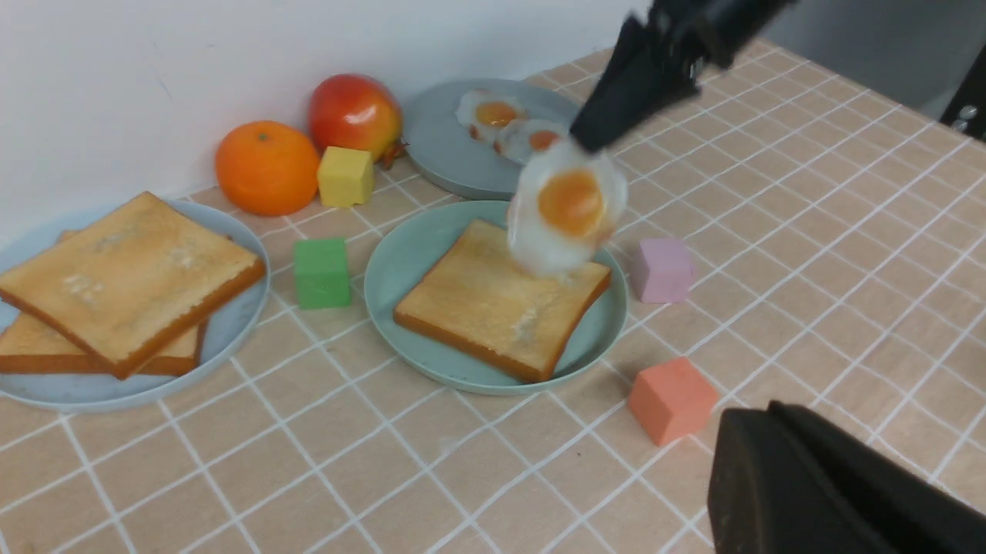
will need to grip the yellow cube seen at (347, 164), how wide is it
44 mm.
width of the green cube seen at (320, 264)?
36 mm.
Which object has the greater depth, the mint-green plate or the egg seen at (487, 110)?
The egg.
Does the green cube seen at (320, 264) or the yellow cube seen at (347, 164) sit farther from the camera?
The yellow cube.
